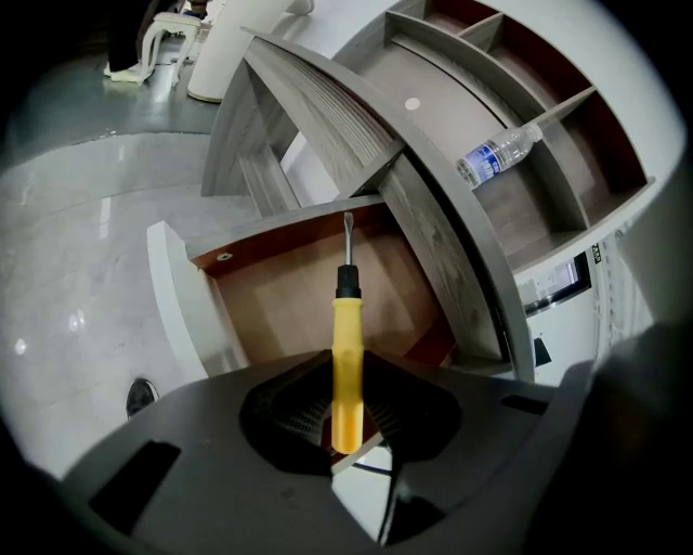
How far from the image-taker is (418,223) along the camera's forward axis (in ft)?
0.511

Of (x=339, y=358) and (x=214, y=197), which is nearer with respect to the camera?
(x=339, y=358)

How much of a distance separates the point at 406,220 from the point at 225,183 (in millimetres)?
869

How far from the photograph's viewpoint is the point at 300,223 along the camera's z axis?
133mm

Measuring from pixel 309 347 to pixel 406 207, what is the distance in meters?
0.175

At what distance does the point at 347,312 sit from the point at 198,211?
0.876 metres

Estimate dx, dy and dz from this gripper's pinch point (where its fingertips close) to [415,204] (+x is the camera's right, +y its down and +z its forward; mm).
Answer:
(62, -123, 39)

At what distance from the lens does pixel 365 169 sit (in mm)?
147

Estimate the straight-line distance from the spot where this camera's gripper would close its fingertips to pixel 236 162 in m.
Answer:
0.851

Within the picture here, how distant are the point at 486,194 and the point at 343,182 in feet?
1.371

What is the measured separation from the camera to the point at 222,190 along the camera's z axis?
63.9 cm

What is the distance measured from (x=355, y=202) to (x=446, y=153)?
0.427 m

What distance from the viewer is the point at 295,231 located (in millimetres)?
140

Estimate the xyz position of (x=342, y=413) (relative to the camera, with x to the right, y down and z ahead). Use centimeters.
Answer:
(-0.2, 9.1, 8.6)

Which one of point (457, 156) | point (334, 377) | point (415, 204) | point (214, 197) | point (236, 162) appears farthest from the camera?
point (214, 197)

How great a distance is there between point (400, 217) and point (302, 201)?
25.76 inches

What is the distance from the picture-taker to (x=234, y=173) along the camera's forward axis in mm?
600

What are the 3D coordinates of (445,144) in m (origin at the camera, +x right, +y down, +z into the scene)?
(0.282, -0.364, 0.345)

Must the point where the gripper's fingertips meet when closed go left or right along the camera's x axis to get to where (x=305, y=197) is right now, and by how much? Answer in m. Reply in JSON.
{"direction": "left", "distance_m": 0.188}

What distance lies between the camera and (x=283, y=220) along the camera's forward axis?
0.124m

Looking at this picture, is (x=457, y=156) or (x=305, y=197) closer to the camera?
(x=457, y=156)

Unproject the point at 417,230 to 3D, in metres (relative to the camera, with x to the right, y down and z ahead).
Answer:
(0.076, -0.046, 0.161)

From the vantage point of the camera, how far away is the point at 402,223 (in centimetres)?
17.2

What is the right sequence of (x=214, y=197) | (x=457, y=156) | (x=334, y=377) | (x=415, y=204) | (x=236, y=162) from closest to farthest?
(x=334, y=377), (x=415, y=204), (x=457, y=156), (x=236, y=162), (x=214, y=197)

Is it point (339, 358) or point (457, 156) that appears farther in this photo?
point (457, 156)

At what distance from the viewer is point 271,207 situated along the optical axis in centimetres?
54.7
